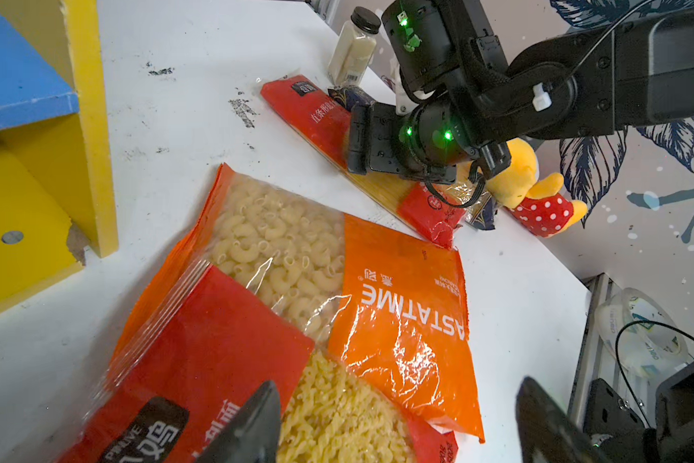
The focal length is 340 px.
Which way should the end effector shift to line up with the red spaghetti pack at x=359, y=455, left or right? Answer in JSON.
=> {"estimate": "left"}
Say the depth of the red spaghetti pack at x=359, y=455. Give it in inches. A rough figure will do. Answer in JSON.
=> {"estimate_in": 8}
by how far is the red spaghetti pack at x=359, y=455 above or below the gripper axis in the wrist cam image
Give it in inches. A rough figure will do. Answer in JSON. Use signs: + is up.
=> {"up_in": -5}
